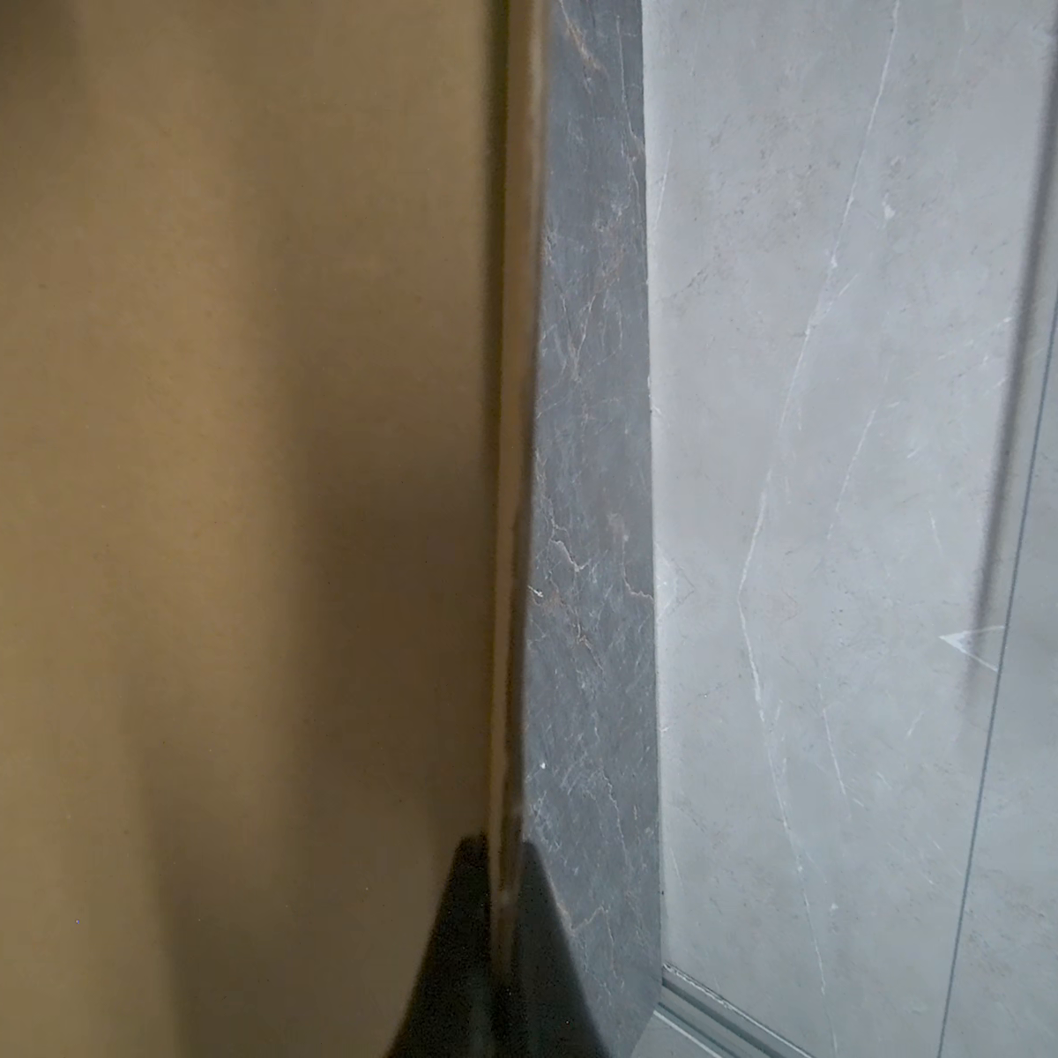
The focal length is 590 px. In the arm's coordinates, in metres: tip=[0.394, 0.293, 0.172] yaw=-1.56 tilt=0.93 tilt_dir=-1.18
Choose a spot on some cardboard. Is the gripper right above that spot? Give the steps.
Cardboard: pixel (95, 292)
Spot straight below the gripper: (133, 643)
Gap right in the image ≈ -0.031 m
Gap up in the image ≈ 0.085 m
Image right, in the arm's axes = (cos(yaw), sin(yaw)) = (cos(-1.56), sin(-1.56)) = (0.011, -1.000)
Image up, in the arm's axes = (-sin(yaw), cos(yaw)) = (1.000, 0.011)
Move = gap right × image right + gap up × image up = -0.031 × (0.011, -1.000) + 0.085 × (1.000, 0.011) = (0.085, 0.032) m
New position = tip + move = (0.394, 0.293) + (0.085, 0.032) = (0.479, 0.325) m
Length of the move = √(0.085² + 0.032²) = 0.091 m
Lined up (within 0.02 m)? 0.091 ≥ 0.02, so no
